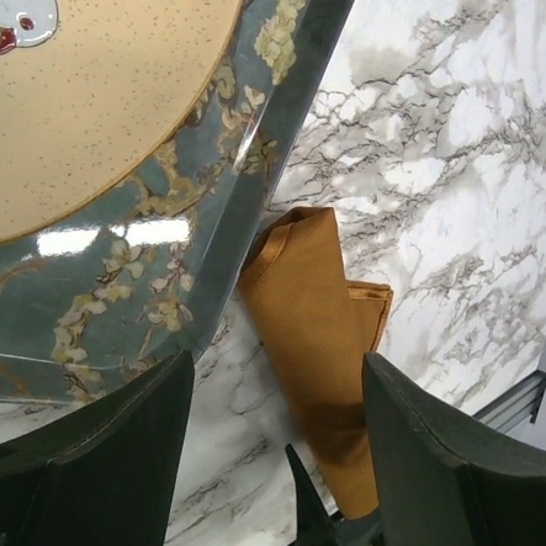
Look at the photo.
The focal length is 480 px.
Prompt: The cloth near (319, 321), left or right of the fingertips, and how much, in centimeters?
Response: right 1.9 centimeters

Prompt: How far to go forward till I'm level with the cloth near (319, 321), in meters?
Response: approx. 0.083 meters

